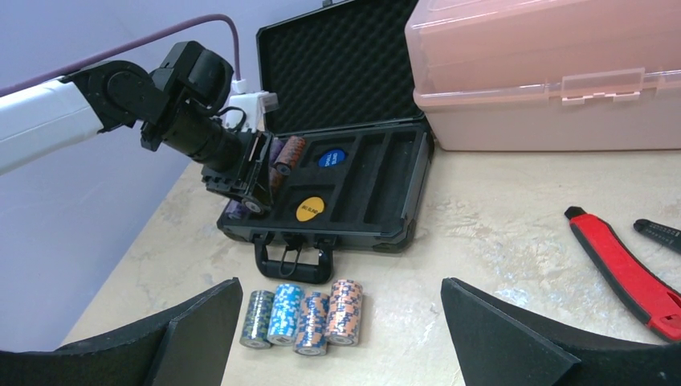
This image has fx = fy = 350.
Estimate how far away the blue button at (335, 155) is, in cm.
60.9
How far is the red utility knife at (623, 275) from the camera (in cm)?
33.1
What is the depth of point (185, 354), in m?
0.091
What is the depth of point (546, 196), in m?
0.434
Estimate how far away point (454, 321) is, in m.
0.129
